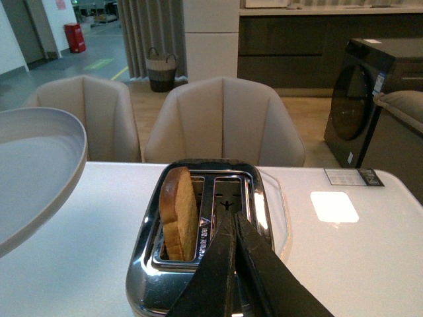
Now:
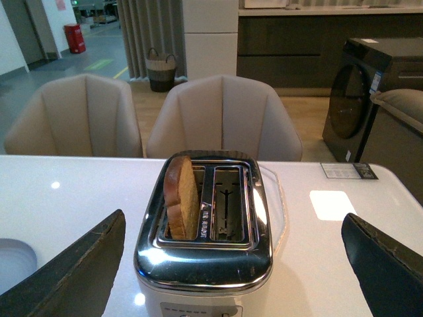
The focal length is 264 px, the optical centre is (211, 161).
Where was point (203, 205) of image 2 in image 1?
[202, 221]
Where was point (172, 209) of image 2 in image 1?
[168, 226]
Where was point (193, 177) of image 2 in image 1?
[191, 188]
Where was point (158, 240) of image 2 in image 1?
[153, 261]
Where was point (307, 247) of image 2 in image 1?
[311, 259]
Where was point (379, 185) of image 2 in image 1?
[385, 192]
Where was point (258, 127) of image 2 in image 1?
[260, 131]
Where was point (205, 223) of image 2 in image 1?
[204, 242]
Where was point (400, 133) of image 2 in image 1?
[404, 135]
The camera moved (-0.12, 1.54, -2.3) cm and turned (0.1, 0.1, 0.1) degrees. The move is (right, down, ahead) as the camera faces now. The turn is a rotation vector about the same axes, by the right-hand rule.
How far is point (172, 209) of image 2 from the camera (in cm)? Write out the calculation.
In image 1: (168, 226)
Lens distortion: small
With the camera's turn undone = (168, 226) rotated by (-0.1, -0.1, -0.1) degrees = (168, 227)
Disparity in y = 227 - 209 = 18 px
Pixels from centre = 227 - 161 = 66 px
Depth = (focal length * move down - pixels from centre * move ahead) / disparity = (264 * 1.54 - 66 * (-2.3)) / 18 = (406.56 - (-151.8)) / 18 = 558.36 / 18 = 31.0 cm
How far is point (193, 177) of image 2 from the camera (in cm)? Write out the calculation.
In image 1: (191, 188)
Lens distortion: small
With the camera's turn undone = (191, 188) rotated by (-0.1, -0.1, -0.1) degrees = (191, 189)
Disparity in y = 189 - 177 = 12 px
Pixels from centre = 189 - 161 = 28 px
Depth = (focal length * move down - pixels from centre * move ahead) / disparity = (264 * 1.54 - 28 * (-2.3)) / 12 = (406.56 - (-64.4)) / 12 = 470.96 / 12 = 39.2 cm
